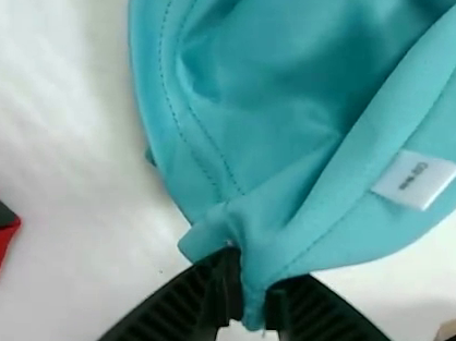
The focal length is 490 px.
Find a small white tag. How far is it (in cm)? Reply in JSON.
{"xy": [412, 173], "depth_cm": 14.4}
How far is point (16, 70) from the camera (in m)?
0.146
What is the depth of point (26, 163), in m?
0.160
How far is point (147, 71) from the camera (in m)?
0.135
